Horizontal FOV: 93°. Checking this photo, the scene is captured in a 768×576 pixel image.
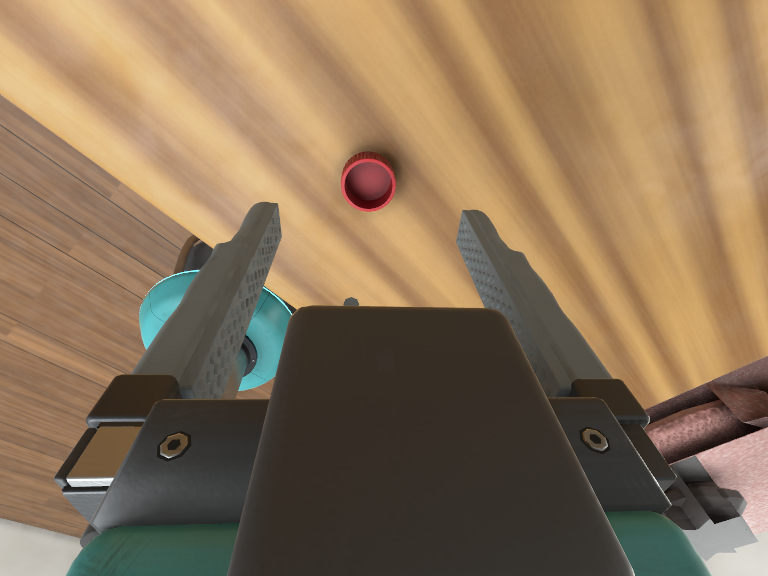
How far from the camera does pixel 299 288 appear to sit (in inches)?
11.21

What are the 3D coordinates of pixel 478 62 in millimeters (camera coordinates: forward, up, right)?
(202, 125, 53)

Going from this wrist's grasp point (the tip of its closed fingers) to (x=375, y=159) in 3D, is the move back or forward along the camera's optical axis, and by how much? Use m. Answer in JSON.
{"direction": "forward", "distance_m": 0.048}

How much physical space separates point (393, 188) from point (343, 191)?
0.031 metres

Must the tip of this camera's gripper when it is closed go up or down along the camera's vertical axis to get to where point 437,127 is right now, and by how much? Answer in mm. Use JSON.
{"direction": "up", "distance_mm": 68}

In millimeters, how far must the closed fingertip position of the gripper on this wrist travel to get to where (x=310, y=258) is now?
115

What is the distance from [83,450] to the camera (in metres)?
0.063

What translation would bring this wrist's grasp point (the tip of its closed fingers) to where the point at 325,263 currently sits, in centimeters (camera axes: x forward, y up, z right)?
(10.7, -1.1, -3.8)

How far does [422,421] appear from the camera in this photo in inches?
1.44

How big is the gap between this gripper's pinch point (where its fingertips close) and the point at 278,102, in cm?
10.3

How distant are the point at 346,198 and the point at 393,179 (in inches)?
1.24

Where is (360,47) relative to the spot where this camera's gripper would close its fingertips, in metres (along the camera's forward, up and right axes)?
(0.029, 0.099, -0.007)

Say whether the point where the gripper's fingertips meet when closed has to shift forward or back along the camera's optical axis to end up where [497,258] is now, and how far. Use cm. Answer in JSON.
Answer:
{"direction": "back", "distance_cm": 3.6}

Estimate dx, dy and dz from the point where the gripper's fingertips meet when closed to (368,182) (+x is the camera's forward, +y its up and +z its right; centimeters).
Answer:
(7.0, 3.9, -0.4)

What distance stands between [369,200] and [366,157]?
0.112ft

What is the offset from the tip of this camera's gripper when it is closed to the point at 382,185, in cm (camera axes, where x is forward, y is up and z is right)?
(7.2, 3.8, 0.5)

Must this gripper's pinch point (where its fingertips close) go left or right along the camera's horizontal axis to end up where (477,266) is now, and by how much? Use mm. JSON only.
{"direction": "right", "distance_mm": 42}

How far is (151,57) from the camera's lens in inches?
7.59

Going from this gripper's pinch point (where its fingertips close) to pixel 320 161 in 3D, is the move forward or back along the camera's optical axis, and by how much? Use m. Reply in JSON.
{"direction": "forward", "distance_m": 0.063}

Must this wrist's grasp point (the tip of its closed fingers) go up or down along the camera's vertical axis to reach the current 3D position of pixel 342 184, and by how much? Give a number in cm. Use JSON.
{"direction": "up", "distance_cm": 3.4}
